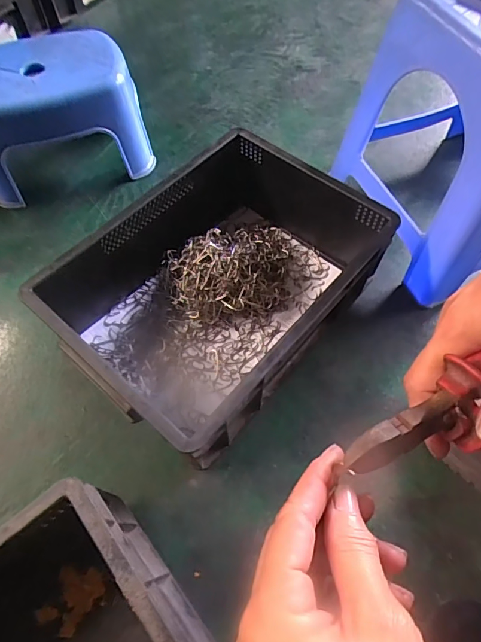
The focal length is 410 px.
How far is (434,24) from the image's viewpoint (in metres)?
0.393

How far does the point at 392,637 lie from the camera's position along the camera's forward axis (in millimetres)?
132

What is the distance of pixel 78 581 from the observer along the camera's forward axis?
0.373 metres

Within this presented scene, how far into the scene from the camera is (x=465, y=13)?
38.7cm

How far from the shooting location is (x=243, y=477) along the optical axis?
42.7 cm

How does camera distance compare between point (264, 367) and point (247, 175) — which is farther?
point (247, 175)

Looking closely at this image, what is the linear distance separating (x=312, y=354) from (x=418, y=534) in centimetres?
21.0

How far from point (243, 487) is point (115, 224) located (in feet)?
1.026

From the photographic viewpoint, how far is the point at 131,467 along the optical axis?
43.2cm

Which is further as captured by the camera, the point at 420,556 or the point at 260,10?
the point at 260,10

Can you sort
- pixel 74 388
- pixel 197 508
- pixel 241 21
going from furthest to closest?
pixel 241 21, pixel 74 388, pixel 197 508

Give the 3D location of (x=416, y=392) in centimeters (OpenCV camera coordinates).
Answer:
(9.1, 3.7, 21.2)

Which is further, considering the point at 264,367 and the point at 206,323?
the point at 206,323

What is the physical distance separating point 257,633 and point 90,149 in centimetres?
69.0

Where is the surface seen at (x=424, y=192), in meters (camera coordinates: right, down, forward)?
(0.283, -0.198, 0.633)

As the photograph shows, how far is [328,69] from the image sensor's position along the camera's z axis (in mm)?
785

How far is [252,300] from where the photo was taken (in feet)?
1.595

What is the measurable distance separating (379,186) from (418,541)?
41.4cm

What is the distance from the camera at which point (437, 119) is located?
0.622m

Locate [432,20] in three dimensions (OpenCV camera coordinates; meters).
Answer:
(0.184, -0.287, 0.395)

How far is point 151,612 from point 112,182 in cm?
56.5

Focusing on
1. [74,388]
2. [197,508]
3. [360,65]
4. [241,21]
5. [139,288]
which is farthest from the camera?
[241,21]

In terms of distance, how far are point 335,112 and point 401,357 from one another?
48.0cm
